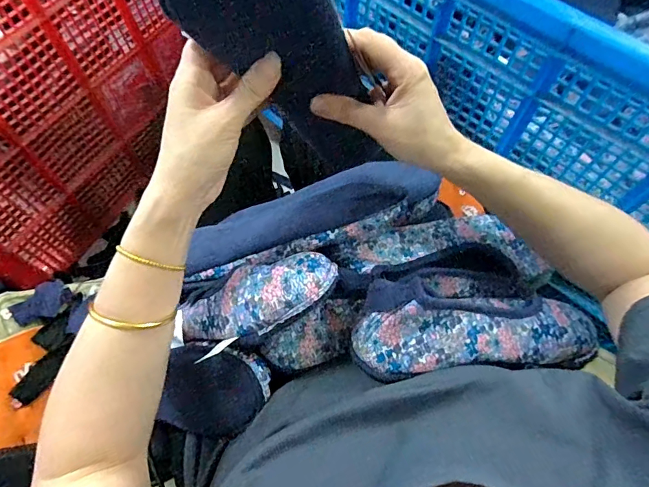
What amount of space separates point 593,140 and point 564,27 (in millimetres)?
131

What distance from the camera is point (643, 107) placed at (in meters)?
0.409

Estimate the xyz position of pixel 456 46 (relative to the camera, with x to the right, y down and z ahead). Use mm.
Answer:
(163, -241, 517)

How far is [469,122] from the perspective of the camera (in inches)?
22.84

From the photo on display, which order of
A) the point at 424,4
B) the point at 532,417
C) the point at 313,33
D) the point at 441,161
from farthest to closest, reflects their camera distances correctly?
the point at 424,4
the point at 441,161
the point at 313,33
the point at 532,417

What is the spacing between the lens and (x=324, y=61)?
30.8cm

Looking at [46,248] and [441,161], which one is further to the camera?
[46,248]

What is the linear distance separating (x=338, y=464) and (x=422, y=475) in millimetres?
50

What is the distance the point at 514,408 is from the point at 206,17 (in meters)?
0.312

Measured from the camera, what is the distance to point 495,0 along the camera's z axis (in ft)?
1.468

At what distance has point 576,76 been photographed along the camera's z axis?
44.0 centimetres

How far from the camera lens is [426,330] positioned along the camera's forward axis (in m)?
0.349

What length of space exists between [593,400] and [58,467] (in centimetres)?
34.9

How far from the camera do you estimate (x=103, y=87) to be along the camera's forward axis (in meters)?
0.845

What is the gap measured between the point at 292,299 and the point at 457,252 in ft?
0.656

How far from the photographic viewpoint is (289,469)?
0.831 feet

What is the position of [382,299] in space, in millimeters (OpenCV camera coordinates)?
(47, 45, 343)

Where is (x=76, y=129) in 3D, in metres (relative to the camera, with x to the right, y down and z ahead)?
(-0.478, -0.219, 0.840)

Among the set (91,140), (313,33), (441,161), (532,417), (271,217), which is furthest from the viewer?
(91,140)

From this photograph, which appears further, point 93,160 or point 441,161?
point 93,160

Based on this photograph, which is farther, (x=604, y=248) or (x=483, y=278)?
(x=483, y=278)

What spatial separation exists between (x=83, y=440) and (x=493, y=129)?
0.551 metres

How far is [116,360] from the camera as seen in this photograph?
0.307 meters
